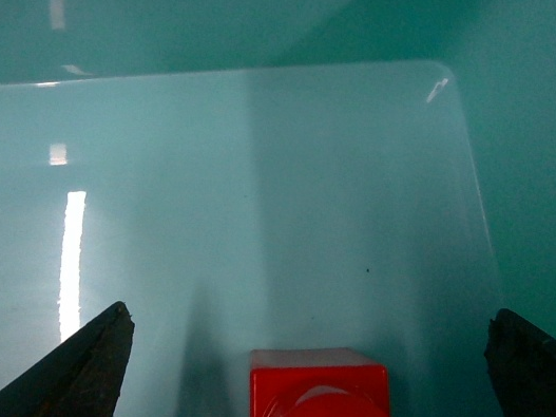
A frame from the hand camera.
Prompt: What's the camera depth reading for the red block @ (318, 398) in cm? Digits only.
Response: 7.7

